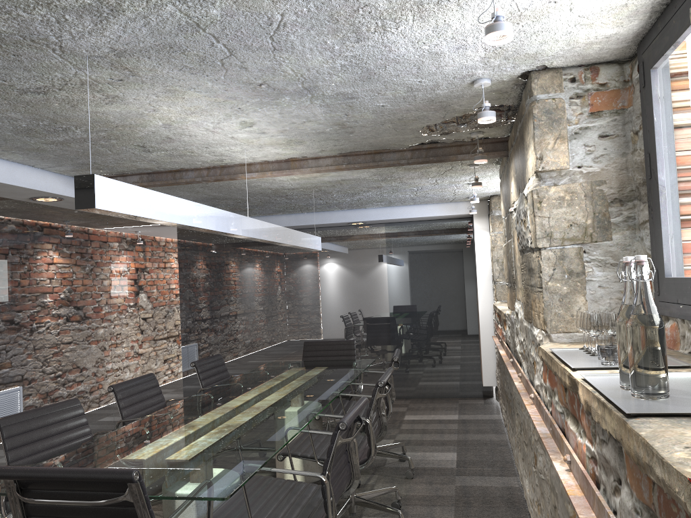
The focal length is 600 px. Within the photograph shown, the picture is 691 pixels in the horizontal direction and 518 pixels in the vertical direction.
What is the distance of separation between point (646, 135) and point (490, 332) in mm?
4350

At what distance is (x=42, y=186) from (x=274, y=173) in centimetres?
145

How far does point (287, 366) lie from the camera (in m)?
4.72

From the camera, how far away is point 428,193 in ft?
18.5

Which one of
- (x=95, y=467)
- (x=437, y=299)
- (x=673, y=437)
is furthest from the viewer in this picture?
(x=437, y=299)

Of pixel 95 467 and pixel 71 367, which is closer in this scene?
pixel 95 467

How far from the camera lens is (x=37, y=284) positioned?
195 inches

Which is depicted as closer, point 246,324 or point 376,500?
point 376,500

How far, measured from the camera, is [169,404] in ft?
23.0

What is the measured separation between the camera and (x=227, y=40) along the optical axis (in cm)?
194

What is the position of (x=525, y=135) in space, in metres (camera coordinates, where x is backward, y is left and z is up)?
(-2.60, -0.78, 0.54)

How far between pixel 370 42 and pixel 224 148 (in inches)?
63.2

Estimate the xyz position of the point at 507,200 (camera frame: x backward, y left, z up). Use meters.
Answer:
(-3.80, -1.03, 0.37)

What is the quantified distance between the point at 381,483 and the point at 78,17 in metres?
3.31

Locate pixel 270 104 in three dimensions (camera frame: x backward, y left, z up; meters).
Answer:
(-2.64, 0.33, 0.68)

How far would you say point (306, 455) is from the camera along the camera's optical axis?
312cm

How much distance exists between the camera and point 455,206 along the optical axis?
20.9ft

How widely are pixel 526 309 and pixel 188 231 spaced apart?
17.4ft

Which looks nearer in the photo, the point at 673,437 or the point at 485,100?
the point at 673,437

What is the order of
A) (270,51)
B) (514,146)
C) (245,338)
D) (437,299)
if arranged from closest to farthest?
1. (270,51)
2. (514,146)
3. (437,299)
4. (245,338)

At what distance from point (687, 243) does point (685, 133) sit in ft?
1.10

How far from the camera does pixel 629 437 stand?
3.45ft

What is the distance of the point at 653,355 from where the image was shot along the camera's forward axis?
4.03ft
